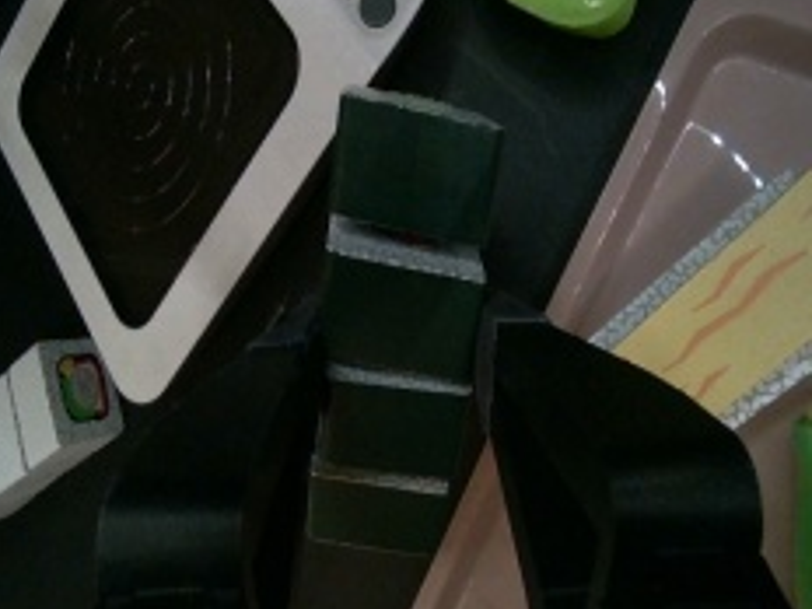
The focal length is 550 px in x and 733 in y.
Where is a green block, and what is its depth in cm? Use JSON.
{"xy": [414, 166], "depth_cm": 12.3}
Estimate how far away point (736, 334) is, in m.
0.14
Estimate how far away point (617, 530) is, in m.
0.07
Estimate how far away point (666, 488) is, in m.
0.07
